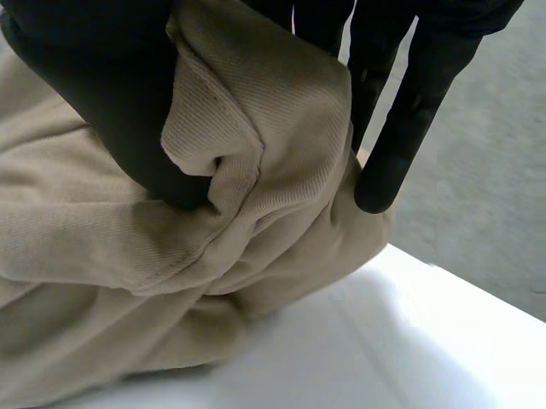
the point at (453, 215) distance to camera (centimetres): 51.9
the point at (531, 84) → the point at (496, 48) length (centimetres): 7.9
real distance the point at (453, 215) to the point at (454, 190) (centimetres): 3.9
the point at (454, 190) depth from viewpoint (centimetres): 51.3
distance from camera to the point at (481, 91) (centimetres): 49.5
